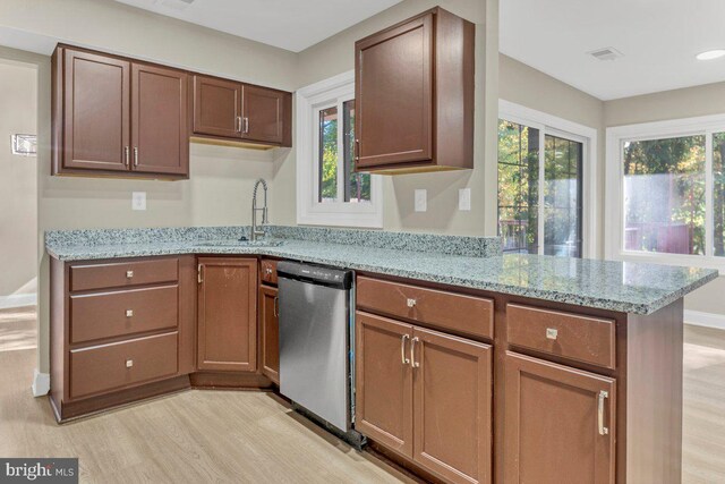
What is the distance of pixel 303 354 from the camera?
243cm

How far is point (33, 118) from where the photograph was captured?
17.7 feet

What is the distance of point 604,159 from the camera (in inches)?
207

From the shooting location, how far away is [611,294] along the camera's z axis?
1345mm

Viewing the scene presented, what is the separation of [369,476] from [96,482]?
1158 millimetres

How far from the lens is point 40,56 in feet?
9.23

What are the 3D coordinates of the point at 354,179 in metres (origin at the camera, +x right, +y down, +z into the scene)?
(-0.06, -0.46, 3.38)

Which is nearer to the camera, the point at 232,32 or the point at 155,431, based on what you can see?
the point at 155,431

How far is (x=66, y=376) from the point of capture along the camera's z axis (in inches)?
95.4

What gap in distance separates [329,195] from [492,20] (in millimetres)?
1726

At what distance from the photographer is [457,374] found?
1.72 m

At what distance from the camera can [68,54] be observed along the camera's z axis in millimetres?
2658

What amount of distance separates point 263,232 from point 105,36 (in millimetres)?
1629

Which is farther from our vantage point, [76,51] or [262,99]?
[262,99]

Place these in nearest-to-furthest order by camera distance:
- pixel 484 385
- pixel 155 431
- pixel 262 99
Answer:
pixel 484 385, pixel 155 431, pixel 262 99

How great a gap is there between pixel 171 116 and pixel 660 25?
3.45m

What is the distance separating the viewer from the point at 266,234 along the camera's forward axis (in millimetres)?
3859

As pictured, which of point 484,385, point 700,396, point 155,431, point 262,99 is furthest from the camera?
point 262,99

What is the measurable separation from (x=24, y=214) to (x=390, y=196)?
4873mm

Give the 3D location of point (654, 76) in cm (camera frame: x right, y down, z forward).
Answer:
(279, -158, 435)

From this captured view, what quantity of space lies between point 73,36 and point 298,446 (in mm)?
2643

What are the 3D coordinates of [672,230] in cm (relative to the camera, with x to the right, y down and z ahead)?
(339, -12, 497)
